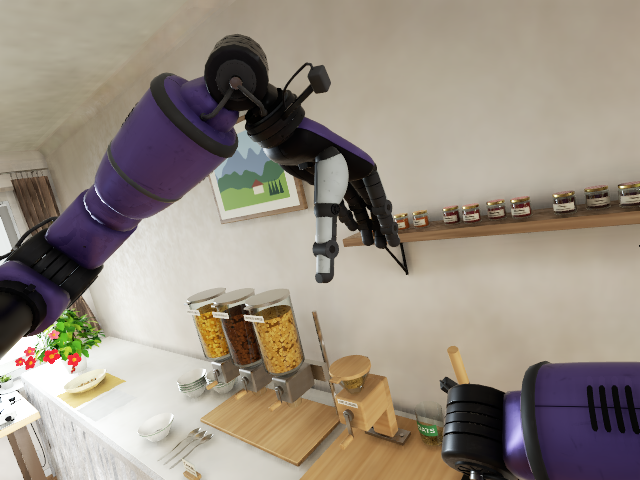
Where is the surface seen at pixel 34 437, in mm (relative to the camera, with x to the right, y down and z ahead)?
(-2211, 1530, 2878)

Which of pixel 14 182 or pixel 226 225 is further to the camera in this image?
pixel 14 182

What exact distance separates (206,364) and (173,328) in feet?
1.326

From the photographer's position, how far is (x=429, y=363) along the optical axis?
1216mm

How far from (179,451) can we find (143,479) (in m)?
0.150

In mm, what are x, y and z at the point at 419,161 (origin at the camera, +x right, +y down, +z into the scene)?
(284, -224, 1059)

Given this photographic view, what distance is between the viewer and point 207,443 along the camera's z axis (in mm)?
1402

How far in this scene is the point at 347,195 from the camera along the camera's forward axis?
2.319ft

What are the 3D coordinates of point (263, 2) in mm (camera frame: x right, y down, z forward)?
(-191, -804, 1258)

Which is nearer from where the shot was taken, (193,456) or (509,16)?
(509,16)

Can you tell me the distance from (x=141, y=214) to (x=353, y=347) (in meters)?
1.036

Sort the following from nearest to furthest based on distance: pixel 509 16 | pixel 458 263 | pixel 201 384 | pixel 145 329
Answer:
1. pixel 509 16
2. pixel 458 263
3. pixel 201 384
4. pixel 145 329

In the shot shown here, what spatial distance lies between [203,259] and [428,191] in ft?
4.194

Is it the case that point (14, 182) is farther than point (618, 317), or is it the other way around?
point (14, 182)

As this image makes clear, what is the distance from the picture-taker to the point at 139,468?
1.357 meters

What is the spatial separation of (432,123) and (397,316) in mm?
622

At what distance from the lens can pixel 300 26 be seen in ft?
3.908

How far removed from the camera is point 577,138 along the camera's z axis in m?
0.818

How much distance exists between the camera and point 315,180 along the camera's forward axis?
1.859 ft

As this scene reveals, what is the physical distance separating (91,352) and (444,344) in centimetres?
276.4

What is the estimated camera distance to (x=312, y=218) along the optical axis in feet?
4.506

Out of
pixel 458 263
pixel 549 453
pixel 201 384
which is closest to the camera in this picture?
pixel 549 453

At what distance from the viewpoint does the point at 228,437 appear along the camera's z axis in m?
1.408
